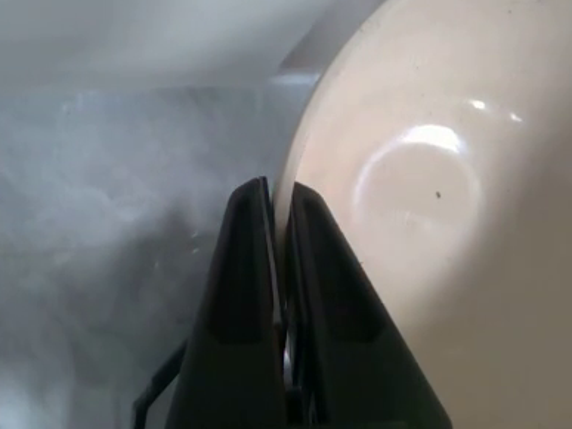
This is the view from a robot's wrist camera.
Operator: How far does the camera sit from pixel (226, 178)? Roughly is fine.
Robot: approx. 0.80 m
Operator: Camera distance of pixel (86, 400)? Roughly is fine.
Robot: approx. 0.73 m
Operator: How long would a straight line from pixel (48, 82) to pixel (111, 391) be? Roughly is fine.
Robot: approx. 0.48 m
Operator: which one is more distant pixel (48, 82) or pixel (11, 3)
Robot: pixel (48, 82)
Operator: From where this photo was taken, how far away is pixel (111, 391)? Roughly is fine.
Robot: approx. 0.74 m
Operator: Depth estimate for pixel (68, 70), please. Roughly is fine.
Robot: approx. 0.55 m
